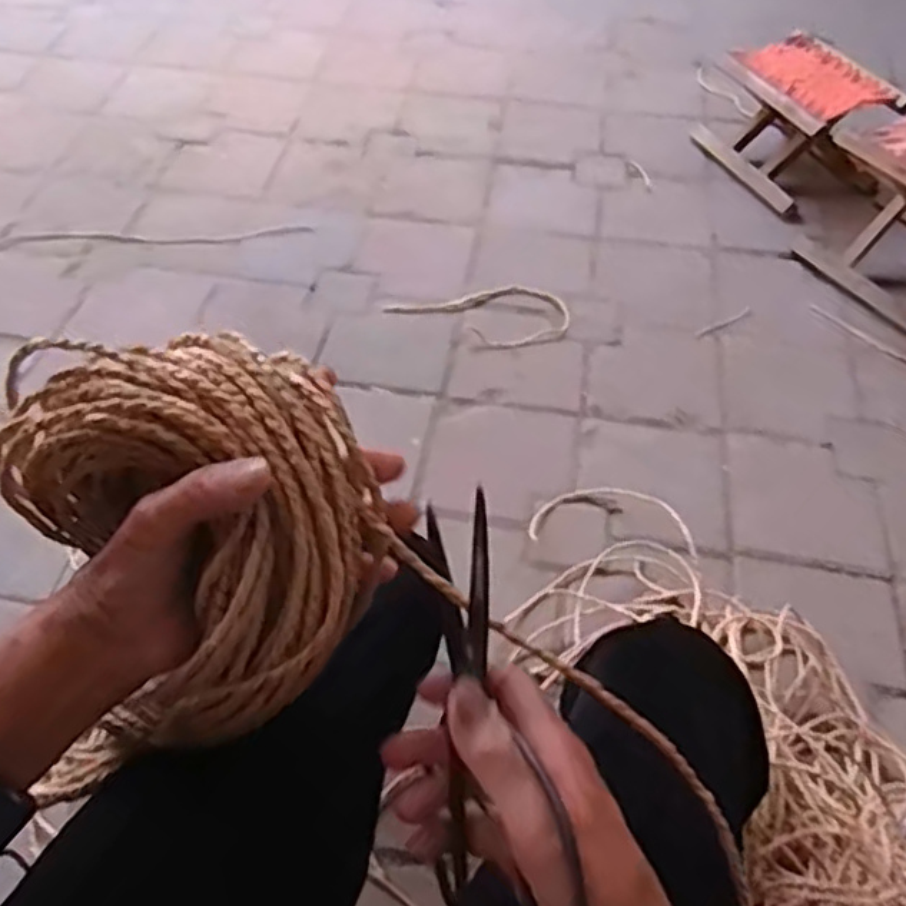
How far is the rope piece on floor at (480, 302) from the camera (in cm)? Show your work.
Edges: (381, 306), (571, 321)
Actual size ≈ 30.1 cm
Size in pixels = √((571 - 381)² + (321 - 306)²) = 191 px
Focal length ≈ 840 px
Depth = focal length · actual size / size in pixels = 840 · 30.1 / 191 = 132.4 cm
